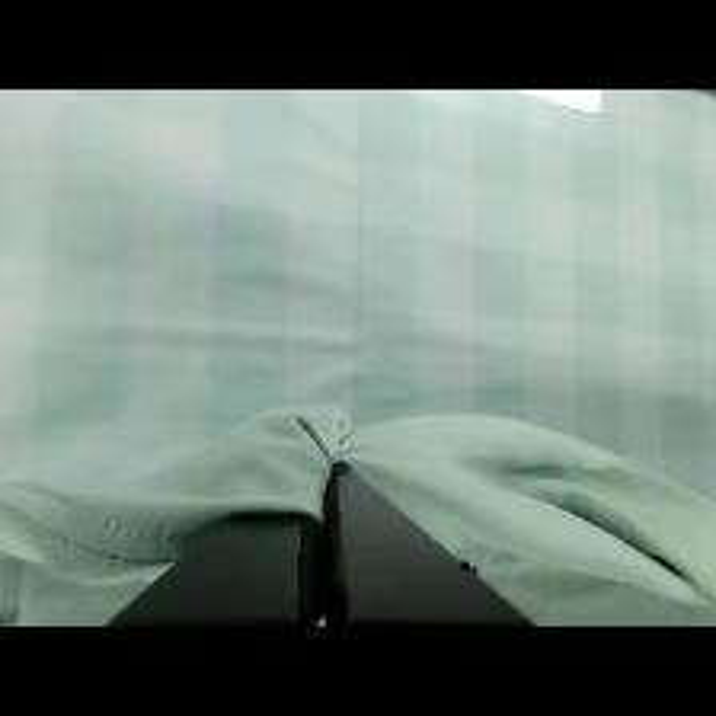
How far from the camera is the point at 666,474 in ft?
1.60

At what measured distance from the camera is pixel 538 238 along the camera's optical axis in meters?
0.46

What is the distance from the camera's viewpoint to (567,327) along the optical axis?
0.46 m

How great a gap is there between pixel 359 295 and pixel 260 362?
6.7 cm

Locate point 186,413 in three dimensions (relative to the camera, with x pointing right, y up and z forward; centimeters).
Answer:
(-6.7, -2.0, 35.2)

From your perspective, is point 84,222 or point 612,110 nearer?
point 84,222

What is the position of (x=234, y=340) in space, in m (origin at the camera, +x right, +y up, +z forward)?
(-0.047, 0.014, 0.367)

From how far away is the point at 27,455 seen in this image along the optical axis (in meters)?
0.32

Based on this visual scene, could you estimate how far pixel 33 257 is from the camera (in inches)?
12.98

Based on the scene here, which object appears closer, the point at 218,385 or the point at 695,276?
the point at 218,385

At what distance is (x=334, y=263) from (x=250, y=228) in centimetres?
4.7

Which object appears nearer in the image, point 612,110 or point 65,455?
point 65,455

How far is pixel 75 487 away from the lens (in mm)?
327

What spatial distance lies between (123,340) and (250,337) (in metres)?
0.06

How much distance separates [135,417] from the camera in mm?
342

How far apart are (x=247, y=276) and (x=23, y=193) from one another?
10.6 cm

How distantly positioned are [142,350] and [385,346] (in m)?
0.13

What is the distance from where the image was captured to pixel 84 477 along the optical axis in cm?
32.9

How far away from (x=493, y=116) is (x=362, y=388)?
18.7 cm

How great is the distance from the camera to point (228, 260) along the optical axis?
36.9 centimetres

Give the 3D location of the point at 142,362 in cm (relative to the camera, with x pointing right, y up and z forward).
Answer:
(-8.6, 0.3, 34.6)
